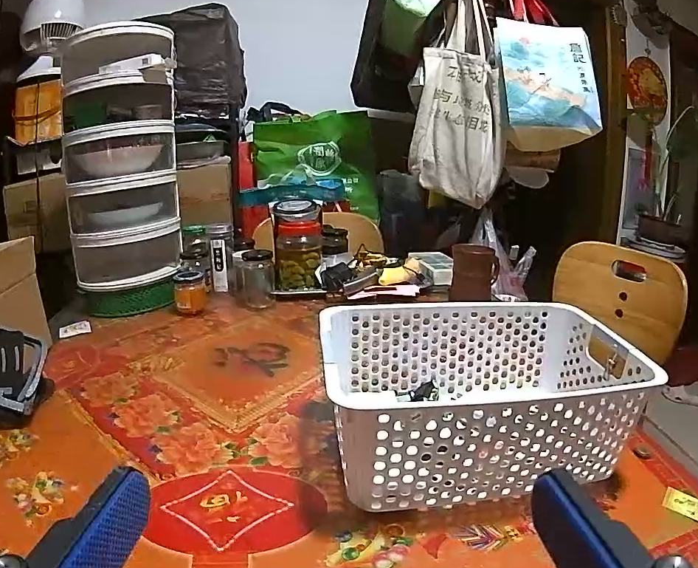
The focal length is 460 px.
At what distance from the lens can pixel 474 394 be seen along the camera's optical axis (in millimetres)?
529

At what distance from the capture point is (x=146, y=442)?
0.448 meters

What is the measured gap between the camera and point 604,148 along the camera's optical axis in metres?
2.021

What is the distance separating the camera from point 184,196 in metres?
1.233

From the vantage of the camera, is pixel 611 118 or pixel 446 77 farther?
pixel 611 118

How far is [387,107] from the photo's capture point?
1.253 meters

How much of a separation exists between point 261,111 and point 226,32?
1.308ft

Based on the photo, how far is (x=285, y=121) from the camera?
1392 mm

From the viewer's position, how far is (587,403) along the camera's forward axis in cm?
31.8

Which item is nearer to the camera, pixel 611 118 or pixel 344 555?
pixel 344 555

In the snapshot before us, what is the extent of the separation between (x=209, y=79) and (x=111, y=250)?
685 mm

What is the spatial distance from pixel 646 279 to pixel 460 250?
57.8cm

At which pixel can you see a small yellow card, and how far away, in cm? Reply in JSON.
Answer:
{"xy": [684, 506], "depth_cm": 32.0}

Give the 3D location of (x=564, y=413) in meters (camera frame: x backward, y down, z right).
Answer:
(-0.321, 0.099, 0.173)

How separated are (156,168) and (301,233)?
1.076ft

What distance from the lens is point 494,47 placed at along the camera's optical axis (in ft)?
3.304

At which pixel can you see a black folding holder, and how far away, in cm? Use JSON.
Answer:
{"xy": [7, 371], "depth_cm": 46.9}

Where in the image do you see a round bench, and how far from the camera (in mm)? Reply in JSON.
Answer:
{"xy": [621, 295], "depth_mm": 1084}

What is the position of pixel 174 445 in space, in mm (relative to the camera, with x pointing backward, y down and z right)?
(-445, 173, -192)

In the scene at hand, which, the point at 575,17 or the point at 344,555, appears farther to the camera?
the point at 575,17
